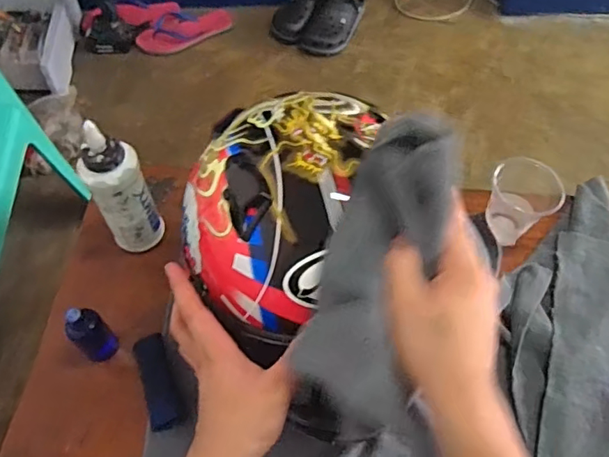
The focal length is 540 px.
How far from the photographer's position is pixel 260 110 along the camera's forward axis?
47.3 centimetres

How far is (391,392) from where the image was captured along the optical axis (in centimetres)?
36.8

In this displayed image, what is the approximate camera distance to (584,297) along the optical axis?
62.0 cm

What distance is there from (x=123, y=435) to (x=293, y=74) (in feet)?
3.646

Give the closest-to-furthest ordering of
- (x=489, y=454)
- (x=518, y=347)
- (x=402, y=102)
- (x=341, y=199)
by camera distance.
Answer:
(x=489, y=454)
(x=341, y=199)
(x=518, y=347)
(x=402, y=102)

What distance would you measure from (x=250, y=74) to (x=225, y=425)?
121.0 centimetres

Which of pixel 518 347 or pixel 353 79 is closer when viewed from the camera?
pixel 518 347

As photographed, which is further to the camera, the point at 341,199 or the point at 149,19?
the point at 149,19

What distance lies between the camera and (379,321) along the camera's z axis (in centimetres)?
36.5

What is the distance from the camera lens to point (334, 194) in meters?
0.400

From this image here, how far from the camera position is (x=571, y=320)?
60.6cm

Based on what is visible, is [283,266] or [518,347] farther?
[518,347]

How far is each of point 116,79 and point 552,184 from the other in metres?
1.200

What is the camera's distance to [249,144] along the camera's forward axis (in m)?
0.446

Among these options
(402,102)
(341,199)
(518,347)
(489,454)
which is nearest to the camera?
(489,454)

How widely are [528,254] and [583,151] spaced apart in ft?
3.073

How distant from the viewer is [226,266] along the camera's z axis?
0.431 m

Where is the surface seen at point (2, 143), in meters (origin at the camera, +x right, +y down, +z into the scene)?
(-0.463, -0.130, 0.829)

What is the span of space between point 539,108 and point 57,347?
1.459m

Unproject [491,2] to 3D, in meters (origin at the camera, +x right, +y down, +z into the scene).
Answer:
(0.564, -0.681, 1.630)

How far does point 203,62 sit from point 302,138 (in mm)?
1164

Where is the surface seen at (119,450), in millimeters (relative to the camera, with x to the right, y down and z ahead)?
(-192, 230, 561)

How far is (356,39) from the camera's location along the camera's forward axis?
1.518 m
